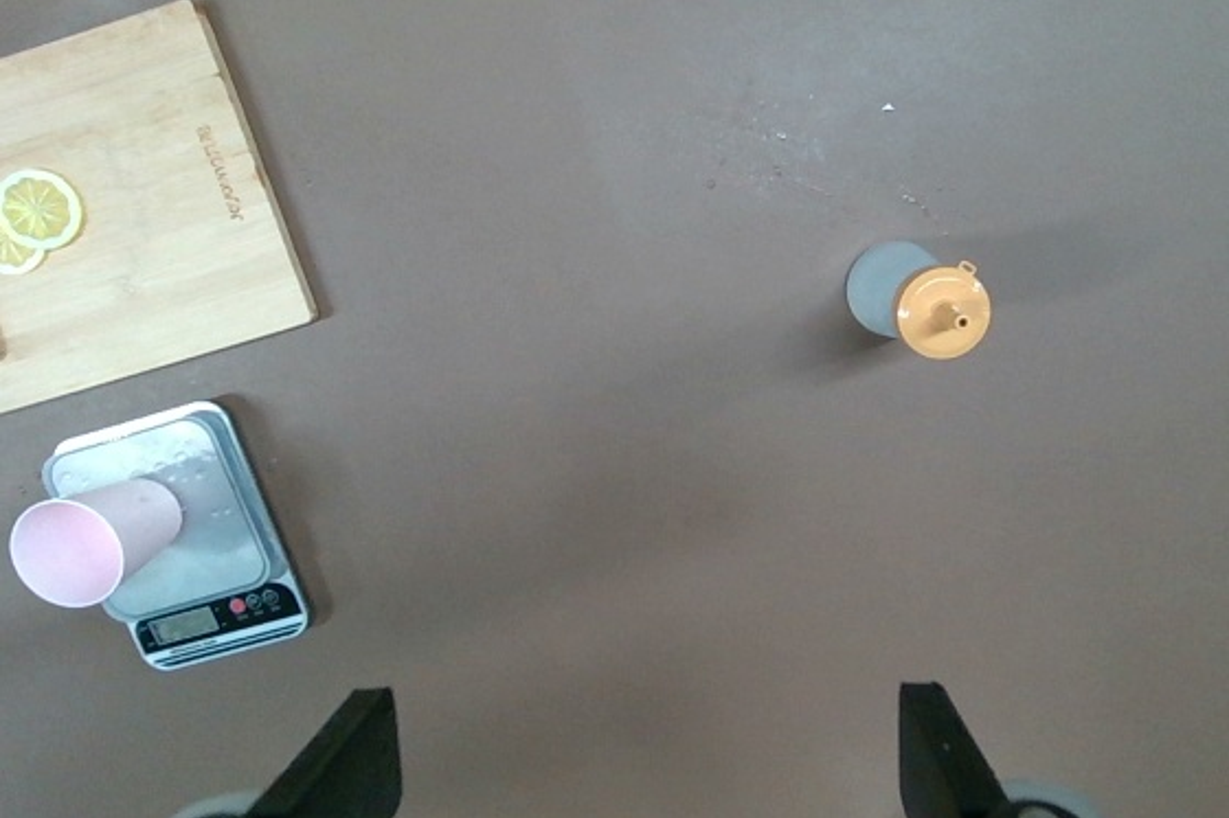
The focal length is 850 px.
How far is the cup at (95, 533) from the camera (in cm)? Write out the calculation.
Physical size ≈ 6.9 cm
Edges: (86, 495), (110, 593)
Size in the image = √((110 - 86)² + (593 - 495)²) = 101 px
Distance from the camera = focal length × physical size / size in the image = 850 × 6.9 / 101 = 58.1 cm
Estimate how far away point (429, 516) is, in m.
0.69
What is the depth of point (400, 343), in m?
0.66
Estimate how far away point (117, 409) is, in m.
0.67
